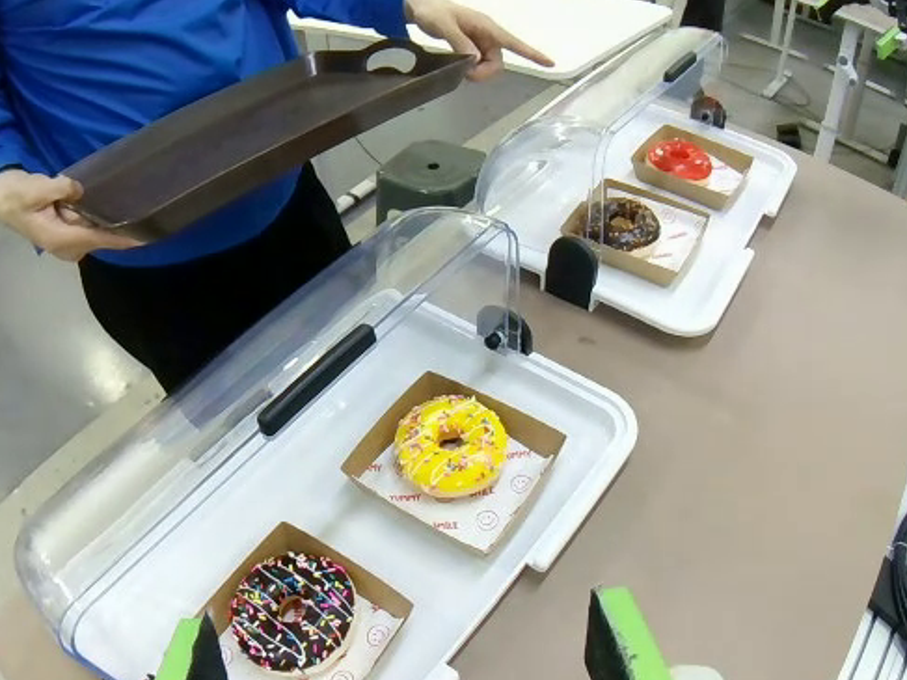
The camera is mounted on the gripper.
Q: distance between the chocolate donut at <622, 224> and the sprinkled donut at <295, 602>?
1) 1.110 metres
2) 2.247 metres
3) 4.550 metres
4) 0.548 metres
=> 4)
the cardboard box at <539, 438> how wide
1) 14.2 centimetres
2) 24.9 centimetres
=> 1)
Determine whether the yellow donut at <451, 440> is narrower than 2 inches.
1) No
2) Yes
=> 1)
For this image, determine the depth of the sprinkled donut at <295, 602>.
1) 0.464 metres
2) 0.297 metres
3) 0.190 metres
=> 1)
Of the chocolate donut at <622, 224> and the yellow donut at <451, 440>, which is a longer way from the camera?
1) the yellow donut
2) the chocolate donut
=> 2)
